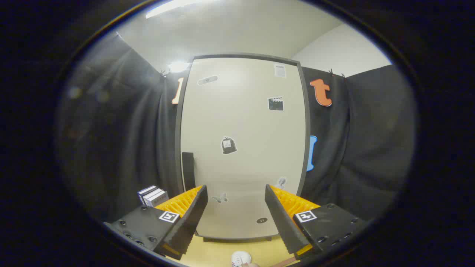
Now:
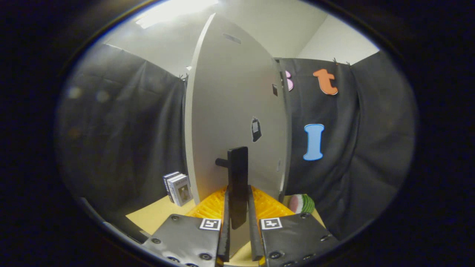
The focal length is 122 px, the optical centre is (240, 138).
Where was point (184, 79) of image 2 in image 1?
[166, 76]
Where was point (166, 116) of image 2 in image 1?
[141, 117]
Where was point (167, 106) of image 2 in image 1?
[144, 106]
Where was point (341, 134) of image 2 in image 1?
[330, 145]
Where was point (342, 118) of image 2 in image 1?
[333, 130]
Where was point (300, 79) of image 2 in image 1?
hidden
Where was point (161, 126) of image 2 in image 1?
[136, 129]
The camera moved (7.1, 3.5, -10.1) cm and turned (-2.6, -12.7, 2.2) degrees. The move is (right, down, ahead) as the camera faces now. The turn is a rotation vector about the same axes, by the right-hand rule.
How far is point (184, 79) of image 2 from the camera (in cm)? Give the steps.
Same point in image 1: (166, 76)
Lens distortion: too large to triangulate
Depth by eye ≈ 107.3 cm
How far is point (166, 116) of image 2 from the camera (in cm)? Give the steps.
Same point in image 1: (141, 117)
Lens distortion: too large to triangulate
Depth by eye ≈ 87.8 cm
